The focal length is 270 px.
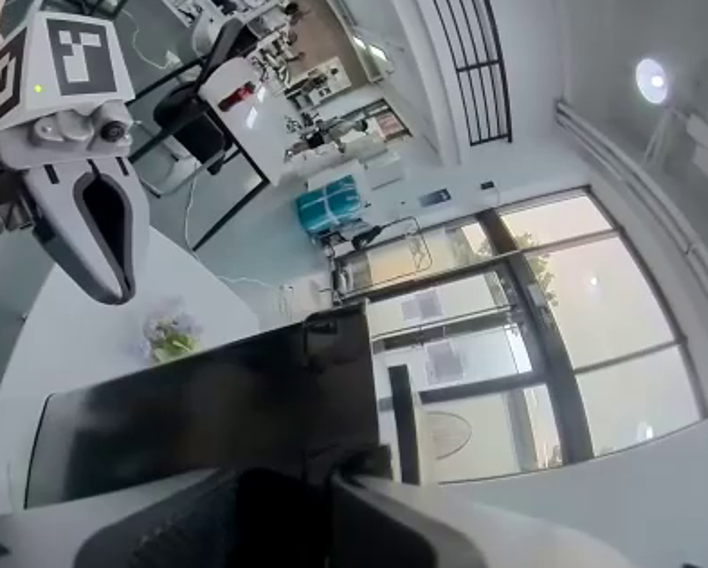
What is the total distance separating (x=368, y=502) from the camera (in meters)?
0.069

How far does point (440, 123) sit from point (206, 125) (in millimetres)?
3940

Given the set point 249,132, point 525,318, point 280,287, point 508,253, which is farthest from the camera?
point 508,253

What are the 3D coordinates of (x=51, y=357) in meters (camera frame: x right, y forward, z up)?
(-0.476, 0.254, -0.095)

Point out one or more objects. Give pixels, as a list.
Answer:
- black door (213, 404)

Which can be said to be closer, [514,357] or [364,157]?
[514,357]

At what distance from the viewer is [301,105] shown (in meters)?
6.700

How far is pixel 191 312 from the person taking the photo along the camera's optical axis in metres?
0.594

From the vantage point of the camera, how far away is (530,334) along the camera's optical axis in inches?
119.86

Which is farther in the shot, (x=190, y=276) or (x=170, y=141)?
(x=170, y=141)

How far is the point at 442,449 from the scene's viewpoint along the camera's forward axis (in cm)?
265.2

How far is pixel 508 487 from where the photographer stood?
2107 mm

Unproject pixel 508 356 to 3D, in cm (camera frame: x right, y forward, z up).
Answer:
(183.0, 301.2, -76.0)

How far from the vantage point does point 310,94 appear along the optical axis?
261.24 inches

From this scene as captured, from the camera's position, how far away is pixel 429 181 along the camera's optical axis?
182.62 inches

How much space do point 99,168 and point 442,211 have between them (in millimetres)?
4483

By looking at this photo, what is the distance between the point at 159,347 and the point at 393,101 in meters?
7.985

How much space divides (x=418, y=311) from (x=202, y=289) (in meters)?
3.320
